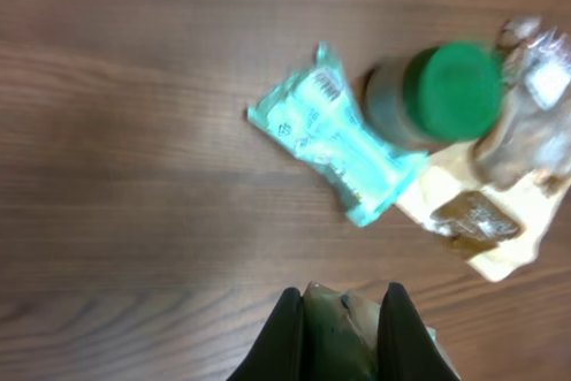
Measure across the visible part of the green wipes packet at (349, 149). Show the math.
Actual size ≈ 12.0 cm
Opposite edges: (287, 81), (395, 199)
Size in pixels = sqrt((395 - 287)^2 + (199 - 81)^2) = 160 px
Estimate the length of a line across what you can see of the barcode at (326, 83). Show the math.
Actual size ≈ 2.2 cm
Opposite edges: (318, 73), (336, 97)
Size in pixels = sqrt((336 - 318)^2 + (97 - 73)^2) = 30 px
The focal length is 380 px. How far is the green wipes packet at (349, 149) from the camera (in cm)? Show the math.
Depth = focal length * actual size / size in pixels = 380 * 12.0 / 160 = 28.5 cm
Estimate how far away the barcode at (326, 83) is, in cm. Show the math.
Depth = focal length * actual size / size in pixels = 380 * 2.2 / 30 = 27.9 cm
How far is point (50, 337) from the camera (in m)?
0.25
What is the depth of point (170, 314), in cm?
27.7
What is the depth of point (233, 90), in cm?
27.3
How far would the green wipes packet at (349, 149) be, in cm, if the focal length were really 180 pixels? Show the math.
Depth = focal length * actual size / size in pixels = 180 * 12.0 / 160 = 13.5 cm
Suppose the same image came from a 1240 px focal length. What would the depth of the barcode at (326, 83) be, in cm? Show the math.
Depth = focal length * actual size / size in pixels = 1240 * 2.2 / 30 = 90.9 cm
